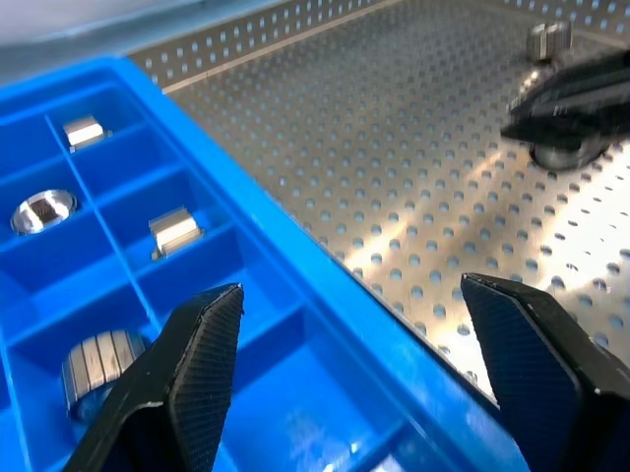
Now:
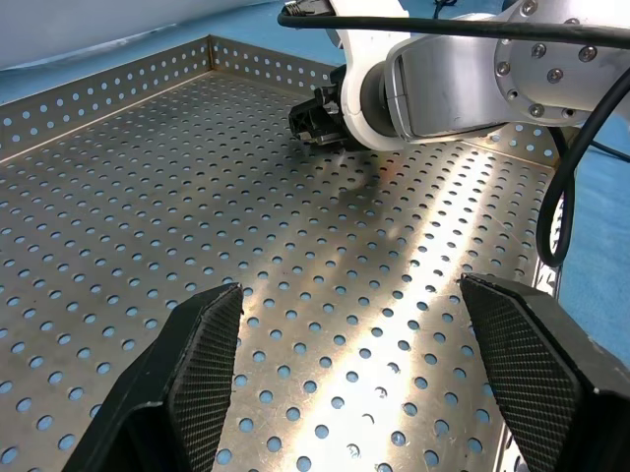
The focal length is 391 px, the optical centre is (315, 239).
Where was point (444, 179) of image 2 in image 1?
out of view
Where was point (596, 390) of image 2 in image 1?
on the gripper
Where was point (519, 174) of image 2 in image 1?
out of view
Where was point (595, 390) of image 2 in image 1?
on the gripper
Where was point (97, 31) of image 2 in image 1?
out of view
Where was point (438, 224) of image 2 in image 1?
out of view
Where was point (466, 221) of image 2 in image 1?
out of view
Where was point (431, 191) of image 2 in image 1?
out of view
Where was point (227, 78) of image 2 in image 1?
out of view
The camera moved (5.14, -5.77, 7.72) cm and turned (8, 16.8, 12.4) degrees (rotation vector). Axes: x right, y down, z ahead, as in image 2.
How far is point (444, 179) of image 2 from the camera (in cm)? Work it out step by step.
Same point in image 1: out of view, so can't triangulate
Depth ~ 30.7 cm
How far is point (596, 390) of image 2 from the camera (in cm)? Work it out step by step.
Same point in image 1: it moves with the camera, so can't triangulate
Depth ~ 5.8 cm
